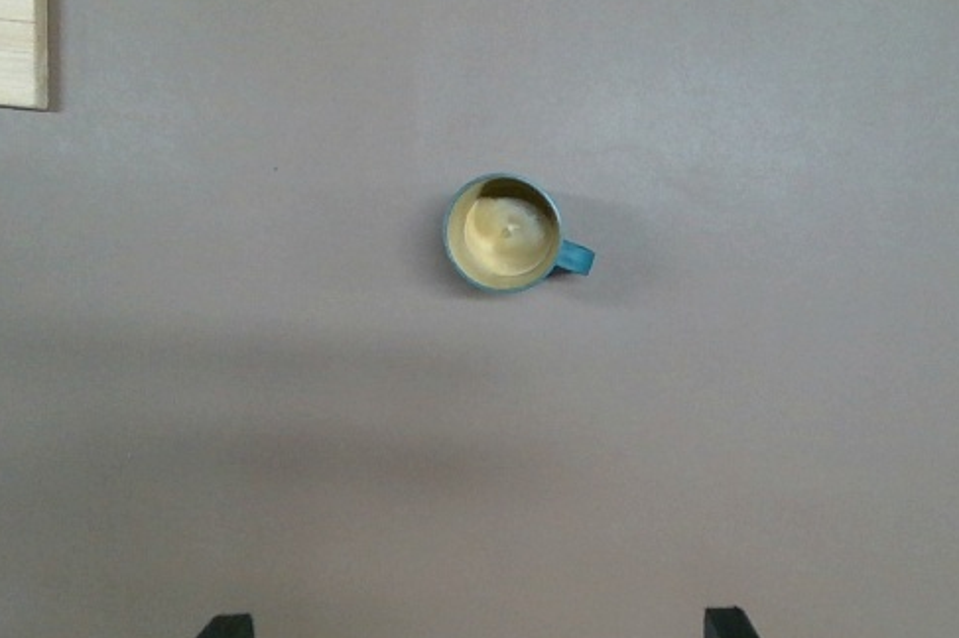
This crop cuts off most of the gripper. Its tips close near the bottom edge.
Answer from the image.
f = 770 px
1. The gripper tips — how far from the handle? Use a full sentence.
Measured at the fingertips, my distance to the handle is 44.0 centimetres.
